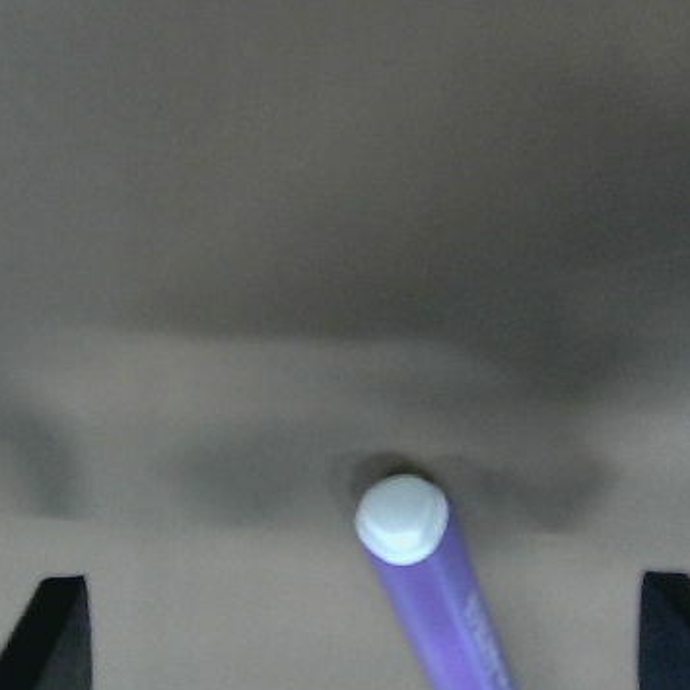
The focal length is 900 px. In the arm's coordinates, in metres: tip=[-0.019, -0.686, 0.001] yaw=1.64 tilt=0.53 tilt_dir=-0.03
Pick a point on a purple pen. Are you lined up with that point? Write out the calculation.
Purple pen: pixel (407, 529)
Spot straight below the gripper: (368, 563)
Error right in the image ≈ 0.006 m
Error up in the image ≈ 0.023 m
Image right, in the arm's axes = (cos(yaw), sin(yaw)) = (cos(1.64), sin(1.64)) = (-0.069, 0.998)
Image up, in the arm's axes = (-sin(yaw), cos(yaw)) = (-0.998, -0.069)
Move = error right · image right + error up · image up = 0.006 · (-0.069, 0.998) + 0.023 · (-0.998, -0.069) = (-0.023, 0.004) m
Target = tip + move = (-0.019, -0.686) + (-0.023, 0.004) = (-0.042, -0.682) m
Distance to move = √((-0.023)² + 0.004²) = 0.023 m
Lined up (within 0.02 m)? 0.023 ≥ 0.02, so no
